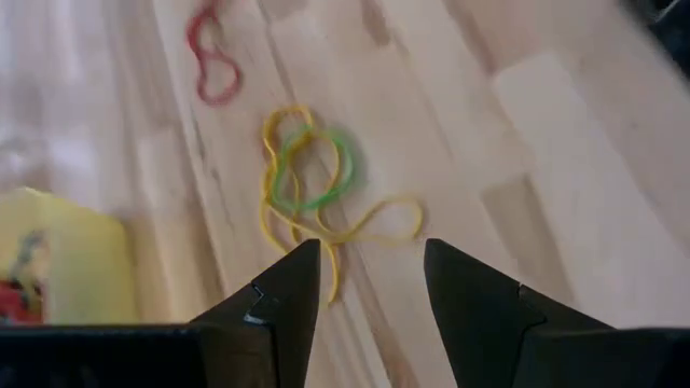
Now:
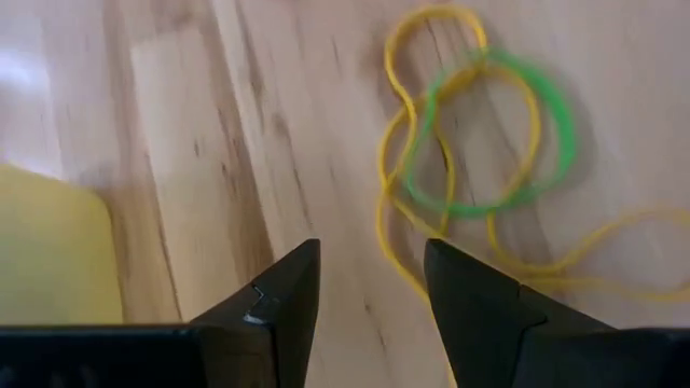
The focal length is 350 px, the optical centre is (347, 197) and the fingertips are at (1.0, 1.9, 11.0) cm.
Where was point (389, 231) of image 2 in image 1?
[268, 224]
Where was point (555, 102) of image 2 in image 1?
[347, 147]
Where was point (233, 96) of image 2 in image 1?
[190, 160]
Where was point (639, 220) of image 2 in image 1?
[389, 201]
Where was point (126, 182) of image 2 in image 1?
[134, 214]
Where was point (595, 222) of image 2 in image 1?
[369, 204]
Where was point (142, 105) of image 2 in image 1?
[143, 170]
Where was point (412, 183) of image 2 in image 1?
[278, 196]
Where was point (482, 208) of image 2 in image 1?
[313, 203]
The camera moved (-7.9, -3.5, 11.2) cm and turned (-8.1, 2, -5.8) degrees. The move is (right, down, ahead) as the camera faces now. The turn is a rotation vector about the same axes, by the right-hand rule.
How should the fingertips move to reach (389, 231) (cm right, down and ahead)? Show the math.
In image 1: (268, 224)
Lens distortion: small
Corrected for the turn = (268, 224) rotated by (8.1, -2, 5.8) degrees = (255, 166)
Parallax in x = 255 − 389 = -134 px
Pixels from centre = 255 − 347 = -92 px
Depth = (focal length × move right − pixels from centre × move ahead) / parallax = (350 × (-7.9) − (-92) × 11.2) / (-134) = (-2765 − (-1030.4)) / (-134) = -1734.6 / (-134) = 12.9 cm
Right of the camera = (x − centre x) × depth / focal length = (389 − 347) × 12.9 / 350 = 1.5 cm
Down from the camera = (y − centre y) × depth / focal length = (231 − 197) × 12.9 / 350 = 1.3 cm
Offset = (right, down, depth) − fingertips = (1.5, 1.3, 12.9) − (1.0, 1.9, 11.0) = (0.5, -0.6, 1.9) cm
Between the fingers? no
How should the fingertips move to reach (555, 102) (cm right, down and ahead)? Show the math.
In image 1: (347, 147)
Lens distortion: small
Corrected for the turn = (347, 147) rotated by (8.1, -2, 5.8) degrees = (342, 95)
Parallax in x = 342 − 555 = -213 px
Pixels from centre = 342 − 347 = -5 px
Depth = (focal length × move right − pixels from centre × move ahead) / parallax = (350 × (-7.9) − (-5) × 11.2) / (-213) = (-2765 − (-56)) / (-213) = -2709 / (-213) = 12.7 cm
Right of the camera = (x − centre x) × depth / focal length = (555 − 347) × 12.7 / 350 = 7.5 cm
Down from the camera = (y − centre y) × depth / focal length = (102 − 197) × 12.7 / 350 = -3.4 cm
Offset = (right, down, depth) − fingertips = (7.5, -3.4, 12.7) − (1.0, 1.9, 11.0) = (6.5, -5.3, 1.7) cm
Between the fingers? no
